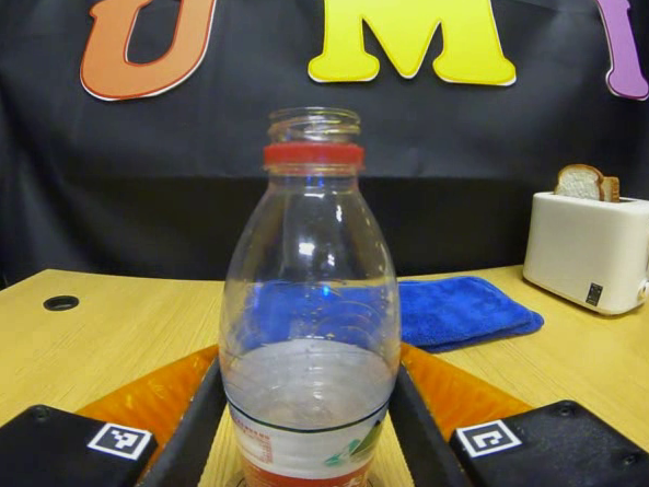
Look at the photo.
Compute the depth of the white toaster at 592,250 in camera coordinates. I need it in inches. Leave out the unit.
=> 13.6
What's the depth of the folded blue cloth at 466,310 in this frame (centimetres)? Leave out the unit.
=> 35.8
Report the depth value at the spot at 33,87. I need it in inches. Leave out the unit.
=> 16.8
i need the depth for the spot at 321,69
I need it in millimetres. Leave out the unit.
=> 439
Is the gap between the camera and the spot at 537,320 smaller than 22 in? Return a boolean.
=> True
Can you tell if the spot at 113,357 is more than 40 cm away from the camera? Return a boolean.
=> False
